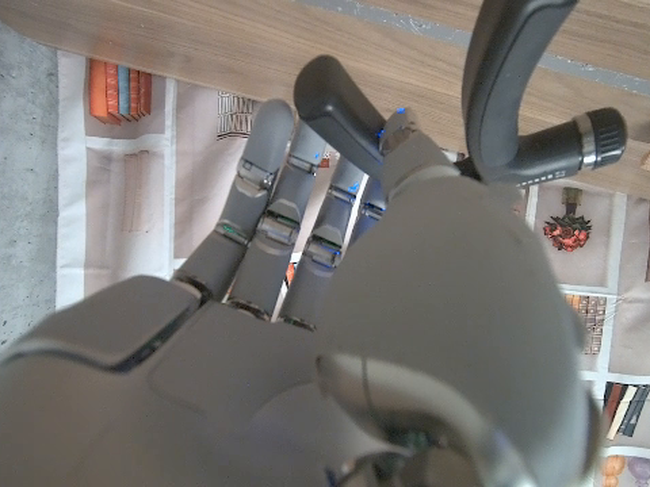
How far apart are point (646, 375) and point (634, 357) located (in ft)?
0.136

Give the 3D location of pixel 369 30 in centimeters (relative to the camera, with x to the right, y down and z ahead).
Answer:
(4.4, -19.7, 31.0)

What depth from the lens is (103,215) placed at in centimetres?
53.5

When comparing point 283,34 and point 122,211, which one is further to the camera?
point 122,211

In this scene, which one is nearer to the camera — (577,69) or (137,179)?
(577,69)

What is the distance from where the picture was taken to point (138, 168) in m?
0.525

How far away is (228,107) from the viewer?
1.751 feet

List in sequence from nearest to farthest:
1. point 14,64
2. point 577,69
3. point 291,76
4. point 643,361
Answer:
1. point 577,69
2. point 291,76
3. point 14,64
4. point 643,361

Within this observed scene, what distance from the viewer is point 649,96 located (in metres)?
0.322

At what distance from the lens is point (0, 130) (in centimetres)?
46.5

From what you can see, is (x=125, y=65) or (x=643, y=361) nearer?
(x=125, y=65)

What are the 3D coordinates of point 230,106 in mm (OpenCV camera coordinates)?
(-165, -222, 533)

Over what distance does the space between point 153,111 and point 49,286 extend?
40.4cm

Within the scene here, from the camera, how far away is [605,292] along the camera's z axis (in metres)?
0.601

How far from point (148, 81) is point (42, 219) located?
320 millimetres

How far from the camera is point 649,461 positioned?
1.974 feet

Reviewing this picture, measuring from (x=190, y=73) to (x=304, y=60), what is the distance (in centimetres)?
20.9

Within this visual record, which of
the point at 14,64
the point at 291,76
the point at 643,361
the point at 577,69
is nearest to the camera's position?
the point at 577,69

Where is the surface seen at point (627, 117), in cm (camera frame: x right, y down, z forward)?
(35.5, -13.7, 36.4)

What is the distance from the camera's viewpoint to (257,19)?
0.326 m

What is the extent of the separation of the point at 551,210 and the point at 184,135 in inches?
27.37

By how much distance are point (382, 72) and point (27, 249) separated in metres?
0.667

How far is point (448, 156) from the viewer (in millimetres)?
577
